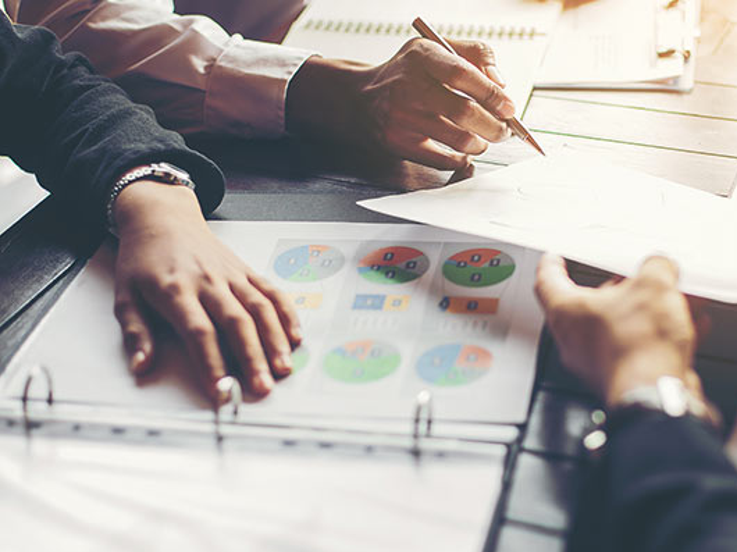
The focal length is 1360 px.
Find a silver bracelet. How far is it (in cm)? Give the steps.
Pixel: (141, 175)
Edge pixels: (106, 205), (180, 168)
Size in pixels = √((180 − 106)² + (205 − 168)²) = 83 px
True size ≈ 5.2 cm
Distance = focal length × true size / size in pixels = 1360 × 5.2 / 83 = 85.2 cm
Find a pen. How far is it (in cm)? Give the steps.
Pixel: (445, 45)
Edge pixels: (415, 18), (544, 155)
Size in pixels = √((544 − 415)² + (155 − 18)²) = 188 px
True size ≈ 12.8 cm
Distance = focal length × true size / size in pixels = 1360 × 12.8 / 188 = 92.6 cm
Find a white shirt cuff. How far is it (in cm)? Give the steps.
Pixel: (250, 88)
Edge pixels: (220, 134), (280, 45)
Size in pixels = √((280 − 220)² + (134 − 45)²) = 107 px
True size ≈ 7.7 cm
Distance = focal length × true size / size in pixels = 1360 × 7.7 / 107 = 97.9 cm
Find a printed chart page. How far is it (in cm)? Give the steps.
Pixel: (346, 321)
Edge pixels: (17, 355), (538, 317)
Size in pixels = √((538 − 17)² + (355 − 317)²) = 522 px
True size ≈ 29.6 cm
Distance = focal length × true size / size in pixels = 1360 × 29.6 / 522 = 77.1 cm
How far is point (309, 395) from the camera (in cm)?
72.9
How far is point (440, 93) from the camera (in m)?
0.926
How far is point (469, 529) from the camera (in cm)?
64.1
